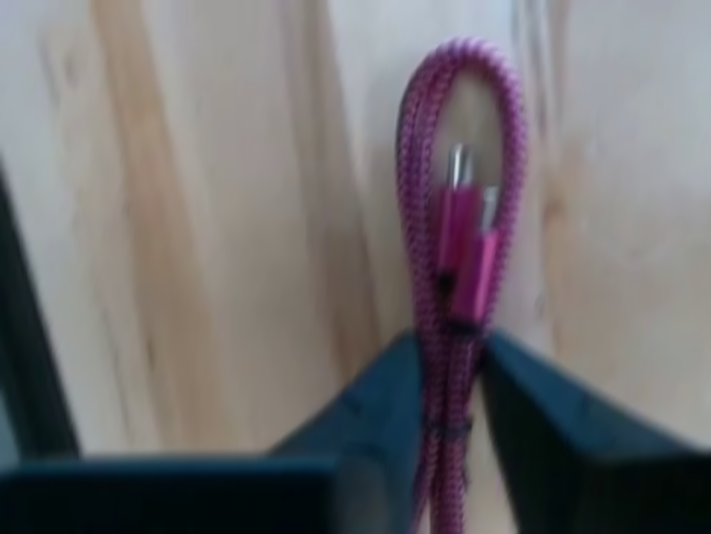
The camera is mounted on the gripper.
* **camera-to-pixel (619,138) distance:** 0.075 metres.
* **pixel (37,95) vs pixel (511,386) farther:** Pixel (37,95).
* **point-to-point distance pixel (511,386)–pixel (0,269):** 0.116 metres.
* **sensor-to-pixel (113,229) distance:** 0.106 metres.
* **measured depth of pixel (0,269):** 0.119 metres.
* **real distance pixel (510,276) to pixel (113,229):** 0.082 metres.
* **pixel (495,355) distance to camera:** 0.088 metres.
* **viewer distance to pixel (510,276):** 0.085 metres.
